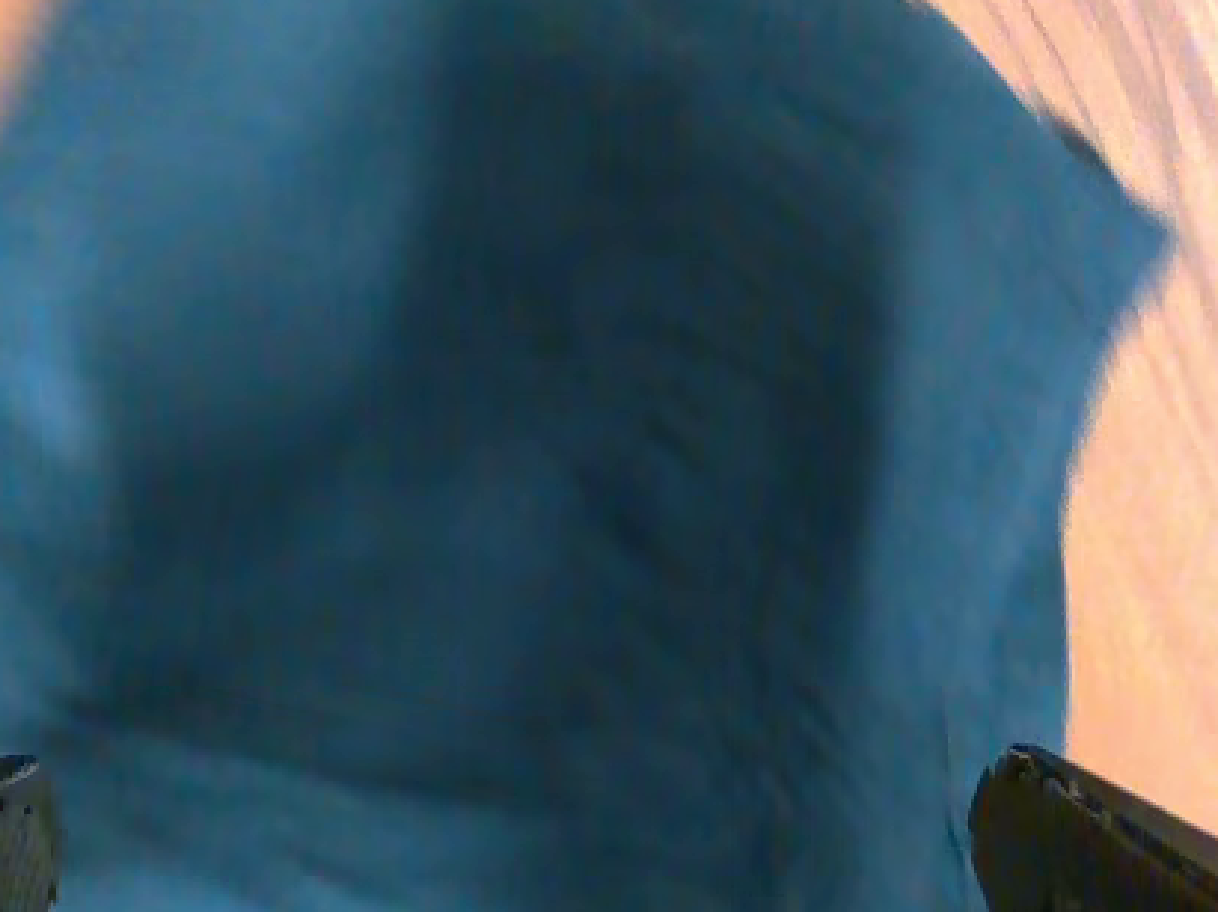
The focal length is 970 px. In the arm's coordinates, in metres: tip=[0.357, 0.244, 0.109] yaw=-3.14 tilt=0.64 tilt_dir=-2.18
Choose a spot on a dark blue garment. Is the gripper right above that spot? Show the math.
Dark blue garment: at (524, 295)
Where the gripper would land: (308, 657)
Error right in the image ≈ 0.046 m
Error up in the image ≈ 0.077 m
Image right, in the arm's axes = (cos(yaw), sin(yaw)) = (cos(-3.14), sin(-3.14)) = (-1.000, -0.002)
Image up, in the arm's axes = (-sin(yaw), cos(yaw)) = (0.002, -1.000)
Move = error right × image right + error up × image up = 0.046 × (-1.000, -0.002) + 0.077 × (0.002, -1.000) = (-0.046, -0.077) m
Target = tip + move = (0.357, 0.244) + (-0.046, -0.077) = (0.311, 0.167) m
Length of the move = √((-0.046)² + (-0.077)²) = 0.090 m
Lined up (within 0.02 m)? 0.090 ≥ 0.02, so no
